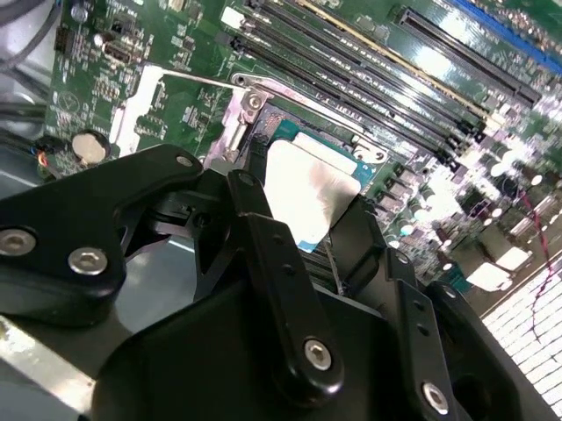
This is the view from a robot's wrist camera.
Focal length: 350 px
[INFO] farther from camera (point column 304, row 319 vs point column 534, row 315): point column 534, row 315
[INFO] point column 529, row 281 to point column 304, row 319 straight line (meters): 0.213
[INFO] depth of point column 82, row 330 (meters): 0.060
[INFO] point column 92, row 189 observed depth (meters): 0.077
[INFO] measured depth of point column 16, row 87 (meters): 0.216
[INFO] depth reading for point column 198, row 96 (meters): 0.199
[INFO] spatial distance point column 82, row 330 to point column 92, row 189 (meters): 0.031
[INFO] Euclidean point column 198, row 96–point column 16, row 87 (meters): 0.121
